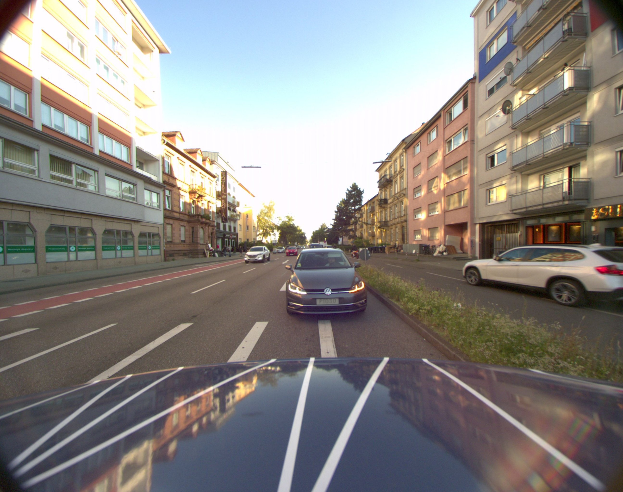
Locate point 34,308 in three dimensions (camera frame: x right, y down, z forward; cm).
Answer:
(-879, 189, 690)

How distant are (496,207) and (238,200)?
4362 centimetres

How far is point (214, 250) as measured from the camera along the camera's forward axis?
3215 centimetres

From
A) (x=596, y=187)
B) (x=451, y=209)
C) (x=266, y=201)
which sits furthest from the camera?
(x=266, y=201)

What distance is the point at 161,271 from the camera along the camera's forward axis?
1692 cm

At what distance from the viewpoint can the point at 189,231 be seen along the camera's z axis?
28133 millimetres

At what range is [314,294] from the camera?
425 centimetres

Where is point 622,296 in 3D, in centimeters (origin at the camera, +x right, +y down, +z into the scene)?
(635, 99, 449)

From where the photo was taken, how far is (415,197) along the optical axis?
30.1 m

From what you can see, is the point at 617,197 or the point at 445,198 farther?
the point at 445,198

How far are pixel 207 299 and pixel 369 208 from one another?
46.3 metres

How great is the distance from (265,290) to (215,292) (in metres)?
1.90

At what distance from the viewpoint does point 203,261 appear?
81.2 feet

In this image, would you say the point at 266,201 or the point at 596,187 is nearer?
the point at 596,187

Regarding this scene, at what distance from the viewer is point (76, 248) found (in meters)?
14.5

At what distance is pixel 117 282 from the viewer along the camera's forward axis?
469 inches

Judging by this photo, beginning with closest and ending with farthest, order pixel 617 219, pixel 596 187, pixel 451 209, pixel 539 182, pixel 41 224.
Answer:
pixel 617 219 → pixel 596 187 → pixel 41 224 → pixel 539 182 → pixel 451 209

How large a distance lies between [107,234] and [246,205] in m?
39.6

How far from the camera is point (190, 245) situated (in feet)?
92.3

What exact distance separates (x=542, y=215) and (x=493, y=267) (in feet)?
33.7

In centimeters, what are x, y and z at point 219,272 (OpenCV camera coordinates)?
(-632, 165, 1479)

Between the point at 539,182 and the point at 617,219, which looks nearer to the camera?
the point at 617,219

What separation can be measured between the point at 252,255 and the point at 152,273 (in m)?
7.89
